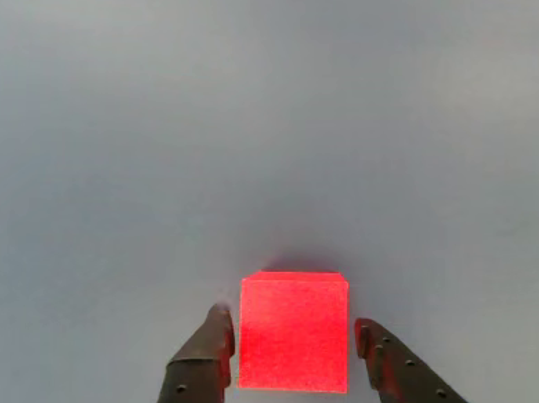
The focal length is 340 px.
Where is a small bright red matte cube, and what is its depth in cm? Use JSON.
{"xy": [295, 312], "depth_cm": 11.9}
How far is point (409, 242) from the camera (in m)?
0.151
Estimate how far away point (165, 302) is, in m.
0.150
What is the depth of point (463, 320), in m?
0.151
